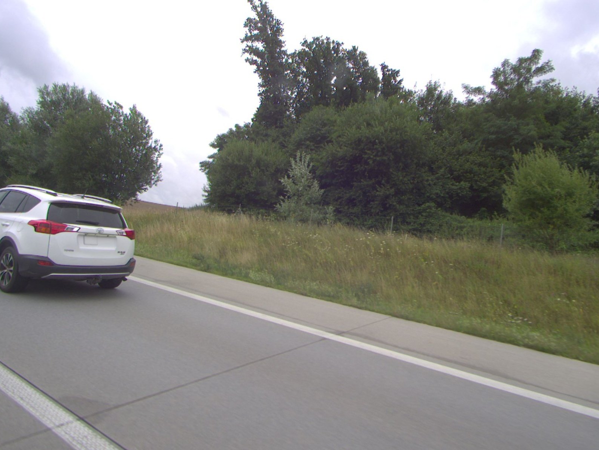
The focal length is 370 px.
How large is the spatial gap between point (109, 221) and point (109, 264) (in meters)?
0.59

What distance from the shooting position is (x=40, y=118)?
40.3 metres

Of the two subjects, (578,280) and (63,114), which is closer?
(578,280)

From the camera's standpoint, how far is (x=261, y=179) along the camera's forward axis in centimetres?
3525

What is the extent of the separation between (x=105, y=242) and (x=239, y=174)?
3313 centimetres

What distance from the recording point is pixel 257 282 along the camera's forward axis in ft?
34.7

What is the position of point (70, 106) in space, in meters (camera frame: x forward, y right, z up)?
(42.39, -25.19, 12.57)

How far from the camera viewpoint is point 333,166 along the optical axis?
1219 inches

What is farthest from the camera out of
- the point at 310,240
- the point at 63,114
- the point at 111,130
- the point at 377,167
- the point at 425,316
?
the point at 111,130

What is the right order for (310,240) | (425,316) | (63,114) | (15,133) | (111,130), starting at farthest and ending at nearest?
1. (15,133)
2. (111,130)
3. (63,114)
4. (310,240)
5. (425,316)

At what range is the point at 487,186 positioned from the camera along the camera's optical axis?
85.8ft

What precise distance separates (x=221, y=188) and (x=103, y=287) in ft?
106

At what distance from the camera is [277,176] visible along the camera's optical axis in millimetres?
36088

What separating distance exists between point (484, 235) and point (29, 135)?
50809 millimetres

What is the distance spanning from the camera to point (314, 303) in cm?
870

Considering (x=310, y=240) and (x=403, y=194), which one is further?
(x=403, y=194)

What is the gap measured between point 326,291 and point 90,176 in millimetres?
30503

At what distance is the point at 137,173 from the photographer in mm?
35004

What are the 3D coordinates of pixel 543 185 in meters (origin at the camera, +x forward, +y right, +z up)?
(16.61, 11.28, 1.77)

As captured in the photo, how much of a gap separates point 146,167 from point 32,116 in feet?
47.4

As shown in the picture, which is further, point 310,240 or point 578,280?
point 310,240

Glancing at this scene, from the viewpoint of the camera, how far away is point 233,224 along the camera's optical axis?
20941mm

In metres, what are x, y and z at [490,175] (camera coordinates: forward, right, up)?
(26.93, 14.25, 3.55)
